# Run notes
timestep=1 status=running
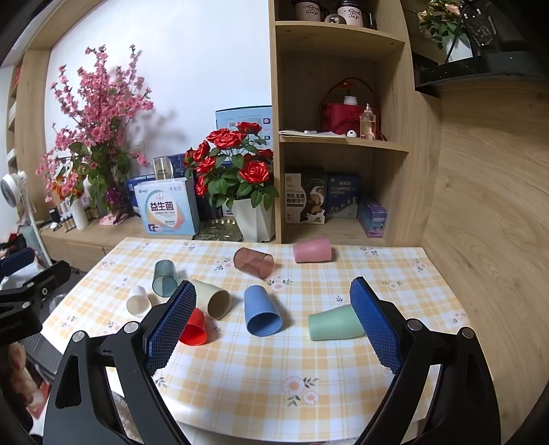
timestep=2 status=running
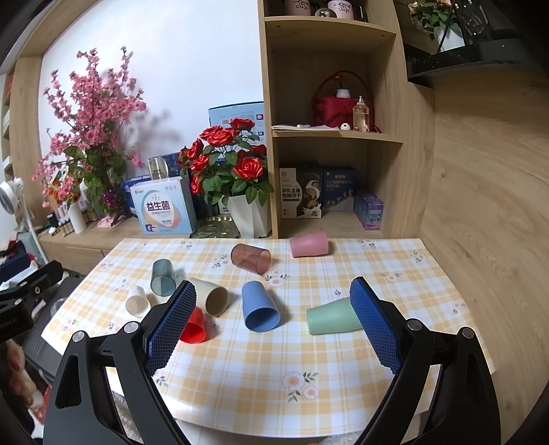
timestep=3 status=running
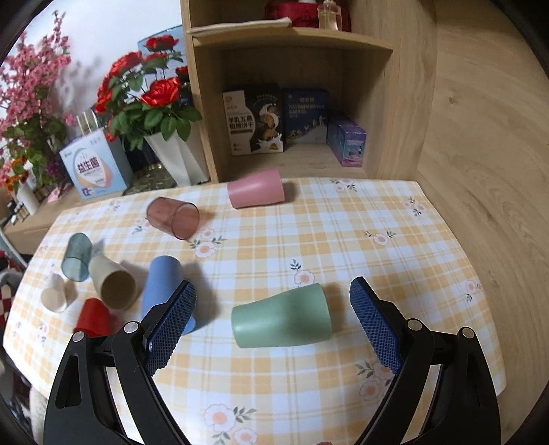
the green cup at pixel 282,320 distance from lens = 20.2 centimeters
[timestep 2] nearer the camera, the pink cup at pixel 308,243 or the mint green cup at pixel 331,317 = the mint green cup
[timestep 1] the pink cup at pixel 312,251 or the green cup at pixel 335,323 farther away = the pink cup
